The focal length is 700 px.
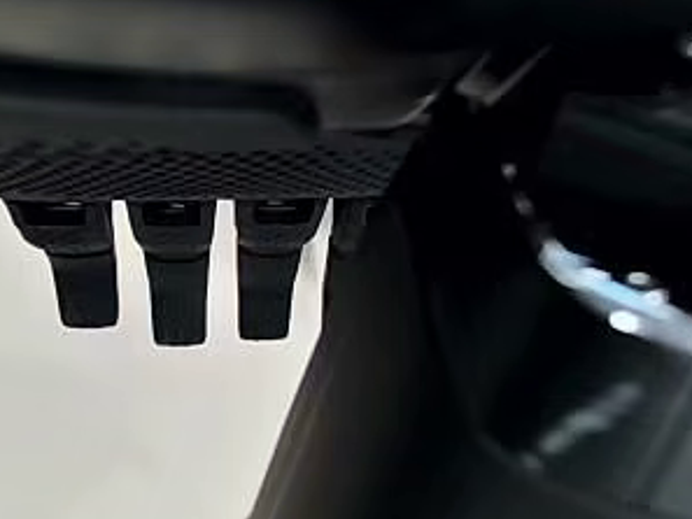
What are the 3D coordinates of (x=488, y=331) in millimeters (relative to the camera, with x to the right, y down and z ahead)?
(12, 6, 64)

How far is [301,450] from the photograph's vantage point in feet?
0.272

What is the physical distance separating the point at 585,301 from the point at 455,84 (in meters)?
0.023

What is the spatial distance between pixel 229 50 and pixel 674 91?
0.037m

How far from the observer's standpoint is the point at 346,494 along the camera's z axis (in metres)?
0.076

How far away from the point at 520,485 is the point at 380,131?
1.50 inches

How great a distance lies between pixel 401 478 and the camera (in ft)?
0.231

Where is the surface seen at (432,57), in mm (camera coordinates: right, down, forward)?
(7, -17, 63)

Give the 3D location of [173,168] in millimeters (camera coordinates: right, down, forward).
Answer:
(-21, -11, 83)

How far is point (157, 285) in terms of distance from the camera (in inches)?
5.53

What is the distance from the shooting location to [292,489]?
0.084 metres

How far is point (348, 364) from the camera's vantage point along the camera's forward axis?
77mm

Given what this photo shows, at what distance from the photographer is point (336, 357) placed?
7.9cm

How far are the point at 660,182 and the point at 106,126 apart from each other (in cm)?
5.0

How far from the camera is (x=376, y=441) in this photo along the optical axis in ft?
0.239

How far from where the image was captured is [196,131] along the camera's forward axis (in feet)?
0.236

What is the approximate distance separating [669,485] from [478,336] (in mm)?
19
